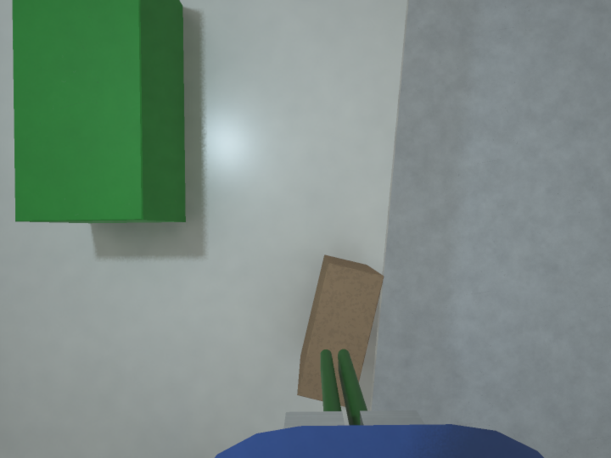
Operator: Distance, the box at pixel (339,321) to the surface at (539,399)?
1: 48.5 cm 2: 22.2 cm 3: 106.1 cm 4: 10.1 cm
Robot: 3: 106.1 cm
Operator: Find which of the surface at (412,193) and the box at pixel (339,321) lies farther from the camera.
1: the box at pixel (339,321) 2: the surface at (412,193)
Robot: 2: the surface at (412,193)
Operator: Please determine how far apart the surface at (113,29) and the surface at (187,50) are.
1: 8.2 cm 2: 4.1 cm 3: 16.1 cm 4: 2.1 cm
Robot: 1: 8.2 cm
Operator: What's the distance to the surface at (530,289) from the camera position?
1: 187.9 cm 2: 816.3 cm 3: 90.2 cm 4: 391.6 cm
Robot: 3: 90.2 cm
